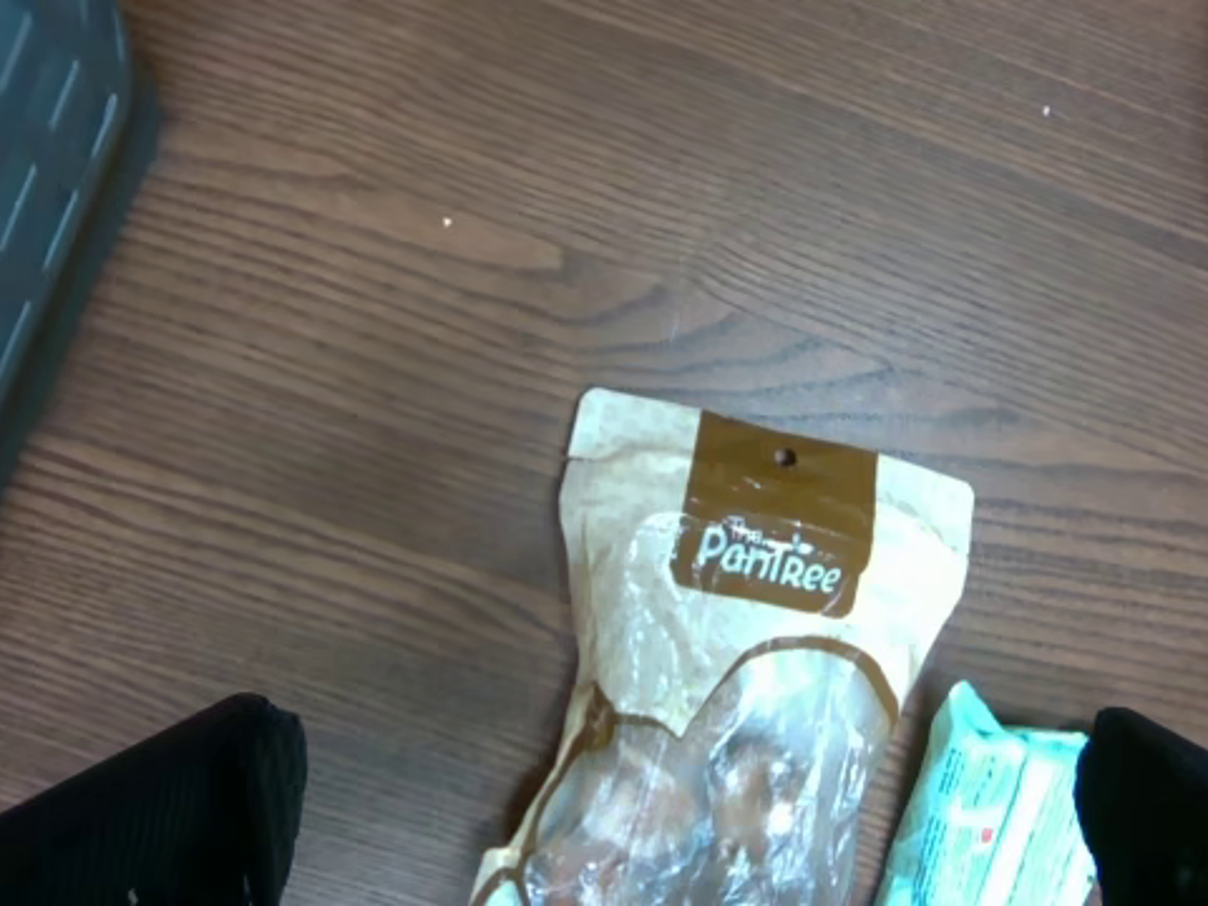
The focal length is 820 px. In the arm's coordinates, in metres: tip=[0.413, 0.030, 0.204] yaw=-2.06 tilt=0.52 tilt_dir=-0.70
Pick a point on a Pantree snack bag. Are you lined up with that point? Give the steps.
Pantree snack bag: at (771, 544)
Where the gripper would land: (616, 581)
Error right in the image ~ 0.053 m
Error up in the image ~ 0.013 m
Image right, in the arm's axes = (cos(yaw), sin(yaw)) = (cos(-2.06), sin(-2.06)) = (-0.470, -0.883)
Image up, in the arm's axes = (-sin(yaw), cos(yaw)) = (0.883, -0.470)
Move = error right * image right + error up * image up = 0.053 * (-0.470, -0.883) + 0.013 * (0.883, -0.470) = (-0.013, -0.053) m
Target = tip + move = (0.413, 0.030) + (-0.013, -0.053) = (0.400, -0.023) m
Distance to move = sqrt((-0.013)**2 + (-0.053)**2) = 0.055 m
Lined up (within 0.02 m)? 0.055 >= 0.02, so no
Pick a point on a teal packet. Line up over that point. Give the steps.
Teal packet: at (990, 851)
Where the gripper would land: (616, 581)
Error right in the image ~ 0.133 m
Error up in the image ~ -0.097 m
Image right, in the arm's axes = (cos(yaw), sin(yaw)) = (cos(-2.06), sin(-2.06)) = (-0.470, -0.883)
Image up, in the arm's axes = (-sin(yaw), cos(yaw)) = (0.883, -0.470)
Move = error right * image right + error up * image up = 0.133 * (-0.470, -0.883) + (-0.097) * (0.883, -0.470) = (-0.148, -0.072) m
Target = tip + move = (0.413, 0.030) + (-0.148, -0.072) = (0.265, -0.042) m
Distance to move = sqrt((-0.148)**2 + (-0.072)**2) = 0.165 m
Lined up before the move (within 0.02 m)? 0.165 >= 0.02, so no
